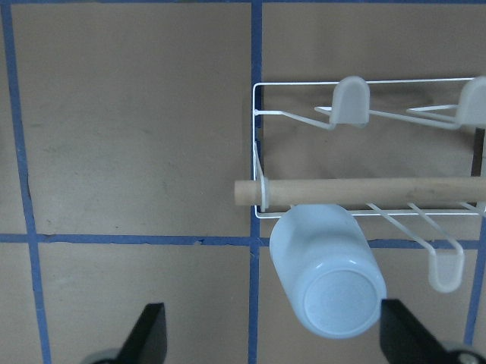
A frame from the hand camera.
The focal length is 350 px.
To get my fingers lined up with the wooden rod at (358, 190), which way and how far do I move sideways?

About 1.8in to the right, I think.

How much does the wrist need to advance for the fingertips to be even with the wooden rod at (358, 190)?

The wooden rod at (358, 190) is 1.1in ahead.

